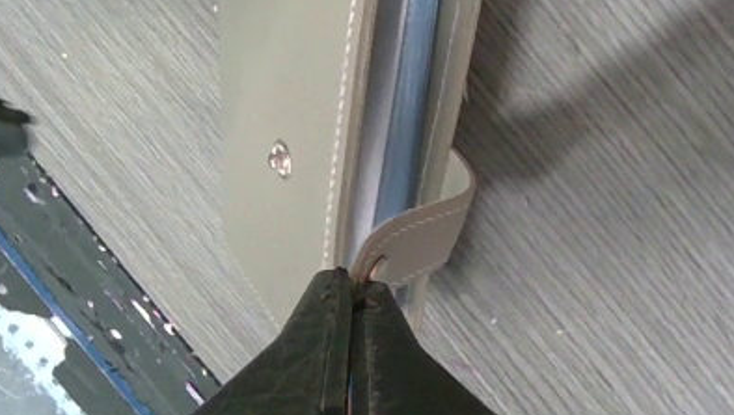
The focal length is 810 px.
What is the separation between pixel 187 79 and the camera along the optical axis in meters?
0.246

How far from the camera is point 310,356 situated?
10.4 cm

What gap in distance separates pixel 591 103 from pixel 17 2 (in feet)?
0.655

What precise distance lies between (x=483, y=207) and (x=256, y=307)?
0.107 m

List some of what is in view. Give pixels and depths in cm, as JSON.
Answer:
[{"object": "snap strap", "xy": [418, 233], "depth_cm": 15.8}]

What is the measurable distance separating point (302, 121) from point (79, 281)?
8.03 inches

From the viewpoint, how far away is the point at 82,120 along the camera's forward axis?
285mm

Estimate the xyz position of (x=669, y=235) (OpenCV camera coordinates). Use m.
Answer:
(0.069, 0.006, 0.183)

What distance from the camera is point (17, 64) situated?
29.1cm

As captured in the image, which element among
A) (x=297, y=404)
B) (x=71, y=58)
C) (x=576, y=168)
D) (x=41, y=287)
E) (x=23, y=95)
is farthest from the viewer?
(x=41, y=287)

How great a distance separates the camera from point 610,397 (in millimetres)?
215

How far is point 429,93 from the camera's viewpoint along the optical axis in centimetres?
15.9

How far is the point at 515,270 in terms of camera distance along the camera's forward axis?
213 mm

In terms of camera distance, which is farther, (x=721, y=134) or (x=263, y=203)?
(x=263, y=203)

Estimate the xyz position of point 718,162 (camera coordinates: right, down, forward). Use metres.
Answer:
(0.074, -0.009, 0.169)

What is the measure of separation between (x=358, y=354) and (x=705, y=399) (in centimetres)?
13.0

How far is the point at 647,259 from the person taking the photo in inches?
7.47

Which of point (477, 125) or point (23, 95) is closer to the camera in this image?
point (477, 125)
